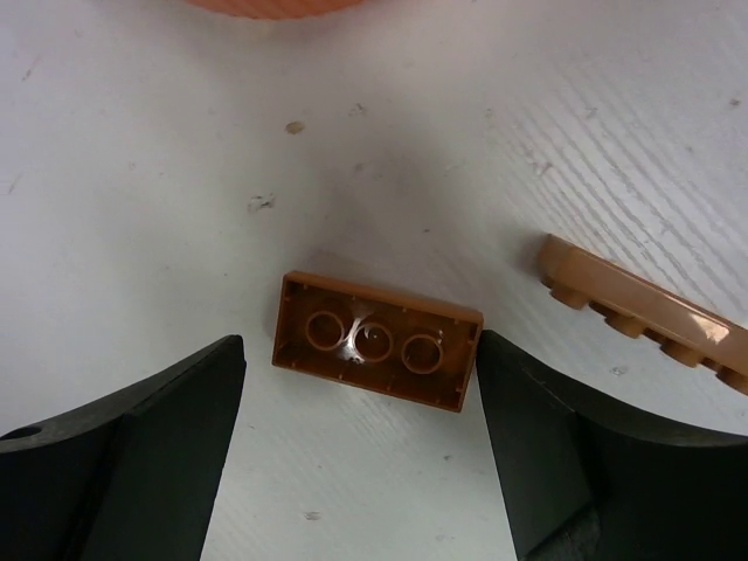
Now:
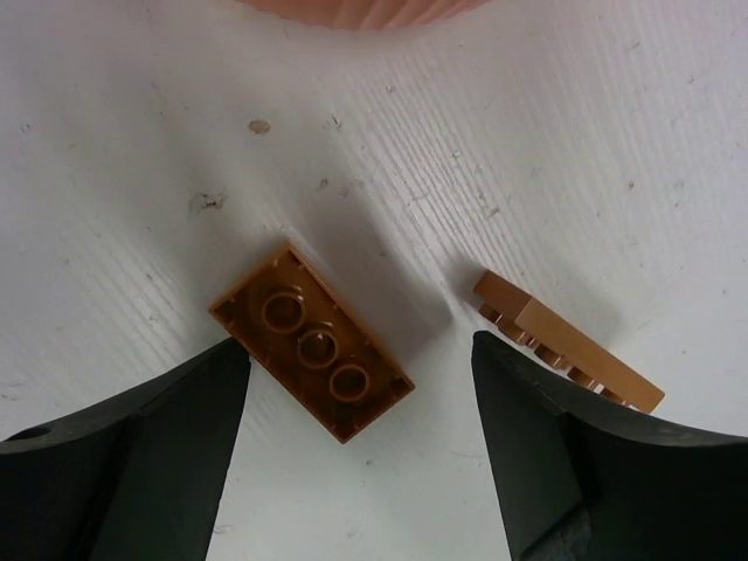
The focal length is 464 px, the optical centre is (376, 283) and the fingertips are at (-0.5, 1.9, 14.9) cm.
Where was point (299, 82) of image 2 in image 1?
[323, 79]
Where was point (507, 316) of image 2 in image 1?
[567, 283]
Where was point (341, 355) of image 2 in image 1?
[397, 334]
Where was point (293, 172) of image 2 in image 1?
[329, 163]
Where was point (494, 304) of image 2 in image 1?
[552, 273]
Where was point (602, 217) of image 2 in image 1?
[697, 151]
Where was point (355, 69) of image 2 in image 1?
[373, 53]
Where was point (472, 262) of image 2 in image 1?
[529, 227]
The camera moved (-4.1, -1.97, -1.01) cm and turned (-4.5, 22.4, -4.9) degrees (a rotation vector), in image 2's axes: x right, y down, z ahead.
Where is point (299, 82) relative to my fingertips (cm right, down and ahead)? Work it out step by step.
Same point in image 1: (323, 79)
Lens distortion: small
Without the rotation = (323, 79) rotated by (4.5, -22.4, 4.9) degrees = (137, -10)
Shift in x = 137 - 299 = -162 px
Pixels from centre = 137 - 376 = -239 px
Depth = (focal length × move right - pixels from centre × move ahead) / shift = (464 × (-4.1) - (-239) × (-1.01)) / (-162) = (-1902.4 - 241.39) / (-162) = -2143.79 / (-162) = 13.2 cm
Right of the camera = (x - centre x) × depth / focal length = (299 - 376) × 13.2 / 464 = -2.2 cm
Down from the camera = (y - centre y) × depth / focal length = (82 - 283) × 13.2 / 464 = -5.7 cm
Offset = (right, down, depth) - fingertips = (-2.2, -5.7, 13.2) - (-0.5, 1.9, 14.9) = (-1.7, -7.6, -1.7) cm
Is that point where the fingertips would close? no
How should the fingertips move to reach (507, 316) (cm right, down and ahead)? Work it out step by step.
Same point in image 1: (567, 283)
Lens distortion: small
Without the rotation = (567, 283) rotated by (4.5, -22.4, 4.9) degrees = (377, 255)
Shift in x = 377 - 507 = -130 px
Pixels from centre = 377 - 376 = 1 px
Depth = (focal length × move right - pixels from centre × move ahead) / shift = (464 × (-4.1) - 1 × (-1.01)) / (-130) = (-1902.4 - (-1.01)) / (-130) = -1901.39 / (-130) = 14.6 cm
Right of the camera = (x - centre x) × depth / focal length = (507 - 376) × 14.6 / 464 = 4.1 cm
Down from the camera = (y - centre y) × depth / focal length = (316 - 283) × 14.6 / 464 = 1.0 cm
Offset = (right, down, depth) - fingertips = (4.1, 1.0, 14.6) - (-0.5, 1.9, 14.9) = (4.6, -0.9, -0.3) cm
Is that point where the fingertips would close? maybe
